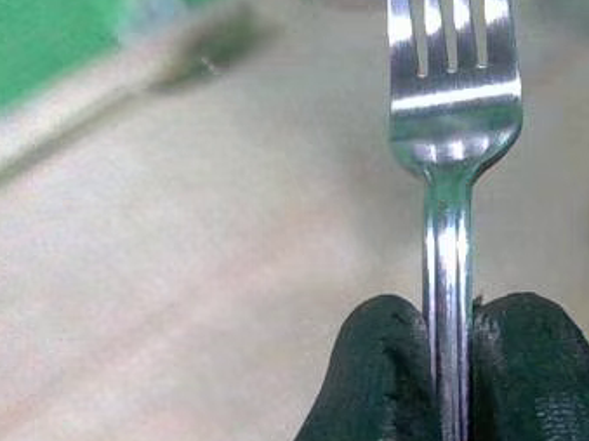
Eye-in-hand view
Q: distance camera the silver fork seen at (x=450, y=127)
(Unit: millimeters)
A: 117
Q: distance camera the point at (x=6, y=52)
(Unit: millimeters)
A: 401
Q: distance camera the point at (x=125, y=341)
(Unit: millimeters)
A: 205
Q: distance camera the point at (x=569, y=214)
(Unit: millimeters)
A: 174
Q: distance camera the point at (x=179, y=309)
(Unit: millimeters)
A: 207
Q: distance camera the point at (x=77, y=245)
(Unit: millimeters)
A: 260
